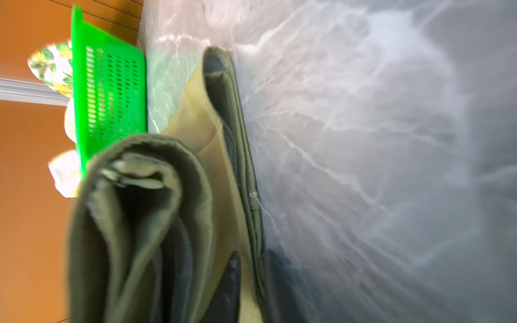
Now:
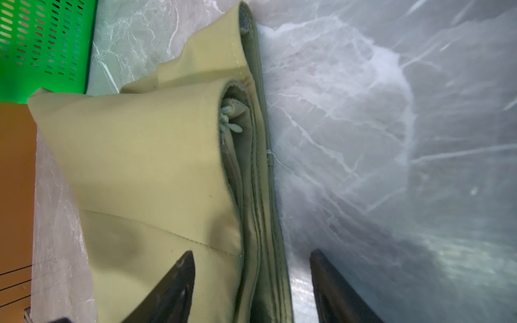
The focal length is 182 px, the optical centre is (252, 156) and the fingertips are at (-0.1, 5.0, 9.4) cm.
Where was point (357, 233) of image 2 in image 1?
[405, 304]
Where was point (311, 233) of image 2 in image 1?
[337, 293]
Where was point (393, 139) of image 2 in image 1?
[432, 145]
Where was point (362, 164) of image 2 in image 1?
[389, 189]
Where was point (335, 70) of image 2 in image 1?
[325, 65]
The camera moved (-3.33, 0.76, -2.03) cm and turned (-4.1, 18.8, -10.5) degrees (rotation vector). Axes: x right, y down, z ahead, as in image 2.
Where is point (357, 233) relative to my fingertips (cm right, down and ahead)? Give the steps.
Same point in image 1: (405, 304)
Lens distortion: small
Without the rotation = (405, 304) rotated by (4.1, -18.8, 10.5) degrees = (298, 278)
Parallax in x = 298 - 357 = -59 px
Pixels from centre = 298 - 252 = 46 px
Depth = (focal length * move right - pixels from centre * move ahead) / parallax = (182 * (-3.33) - 46 * (-2.03)) / (-59) = (-606.06 - (-93.38)) / (-59) = -512.68 / (-59) = 8.7 cm
Right of the camera ~ 5.1 cm
Down from the camera ~ 3.5 cm
From the fingertips = (right, down, depth) - fingertips = (5.1, 3.5, 8.7) - (-0.1, 5.0, 9.4) = (5.2, -1.5, -0.7) cm
Would closing now pinch that exact spot? no
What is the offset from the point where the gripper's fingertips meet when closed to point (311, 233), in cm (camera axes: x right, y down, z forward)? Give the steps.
Same point in image 1: (337, 293)
Lens distortion: small
Without the rotation = (337, 293) rotated by (4.1, -18.8, 10.5) degrees = (248, 272)
Parallax in x = 248 - 311 = -63 px
Pixels from centre = 248 - 252 = -4 px
Depth = (focal length * move right - pixels from centre * move ahead) / parallax = (182 * (-3.33) - (-4) * (-2.03)) / (-63) = (-606.06 - 8.12) / (-63) = -614.18 / (-63) = 9.7 cm
Right of the camera ~ 3.2 cm
Down from the camera ~ 3.9 cm
From the fingertips = (right, down, depth) - fingertips = (3.2, 3.9, 9.7) - (-0.1, 5.0, 9.4) = (3.3, -1.1, 0.3) cm
Would closing now pinch that exact spot? maybe
